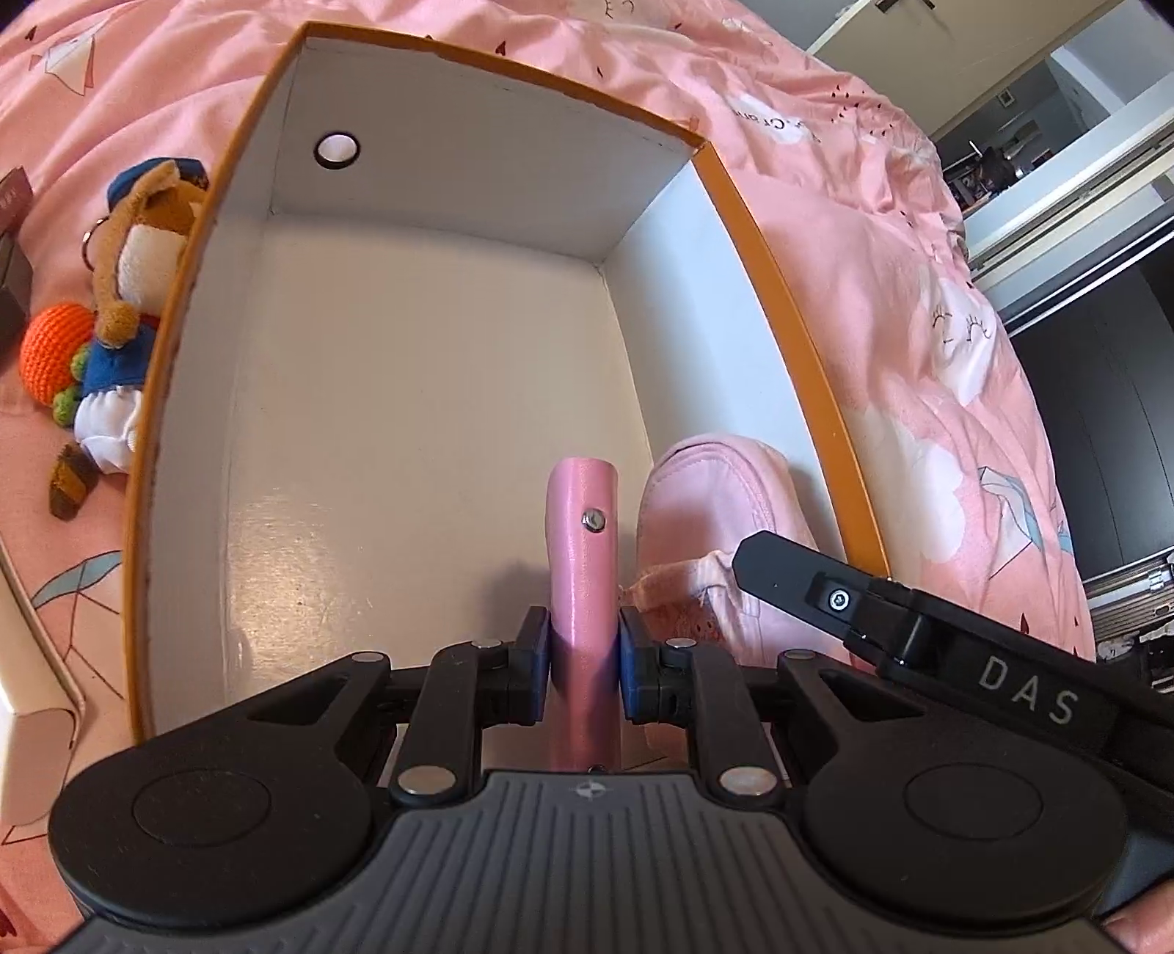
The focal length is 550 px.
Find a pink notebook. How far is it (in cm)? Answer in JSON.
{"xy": [582, 557], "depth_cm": 13.7}
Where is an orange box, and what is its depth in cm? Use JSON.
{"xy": [771, 265], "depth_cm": 22.2}
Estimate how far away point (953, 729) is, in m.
0.061
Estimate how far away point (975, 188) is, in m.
2.958
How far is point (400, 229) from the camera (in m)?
0.271
